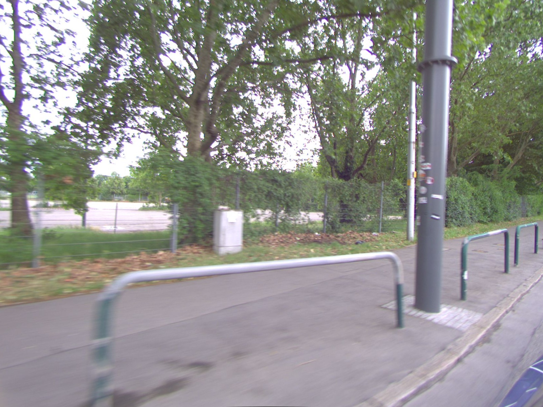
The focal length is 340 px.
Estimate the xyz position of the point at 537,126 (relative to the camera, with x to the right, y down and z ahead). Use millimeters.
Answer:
(19991, -5575, 25419)

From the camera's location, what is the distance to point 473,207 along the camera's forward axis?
18.8 metres

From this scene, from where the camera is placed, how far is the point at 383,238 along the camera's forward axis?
12.0 metres

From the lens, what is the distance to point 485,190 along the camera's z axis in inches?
790

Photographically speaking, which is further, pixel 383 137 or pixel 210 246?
pixel 383 137

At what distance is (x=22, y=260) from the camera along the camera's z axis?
19.8 ft

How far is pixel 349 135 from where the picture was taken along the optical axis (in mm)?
18716

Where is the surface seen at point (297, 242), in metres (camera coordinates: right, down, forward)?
(0.78, 1.15, 10.37)

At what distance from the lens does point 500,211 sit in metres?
21.6

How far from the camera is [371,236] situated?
1287 centimetres

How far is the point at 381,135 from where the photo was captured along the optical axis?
51.3 ft

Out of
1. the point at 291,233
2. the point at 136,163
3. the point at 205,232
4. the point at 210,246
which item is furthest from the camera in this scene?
the point at 291,233

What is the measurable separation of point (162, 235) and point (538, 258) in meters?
9.45

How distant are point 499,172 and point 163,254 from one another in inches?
1145

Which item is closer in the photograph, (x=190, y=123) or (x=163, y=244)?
(x=163, y=244)

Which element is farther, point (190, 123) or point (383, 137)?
point (383, 137)

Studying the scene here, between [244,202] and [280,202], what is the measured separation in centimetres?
225

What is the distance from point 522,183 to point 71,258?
34.9m

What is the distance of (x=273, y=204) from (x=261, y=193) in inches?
31.1

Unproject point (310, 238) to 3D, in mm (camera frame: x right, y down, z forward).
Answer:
(1374, 1193, 11824)

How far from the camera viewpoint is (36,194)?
5.43m

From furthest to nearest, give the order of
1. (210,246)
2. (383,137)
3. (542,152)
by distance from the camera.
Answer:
(542,152) > (383,137) > (210,246)

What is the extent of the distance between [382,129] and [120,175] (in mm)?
14211
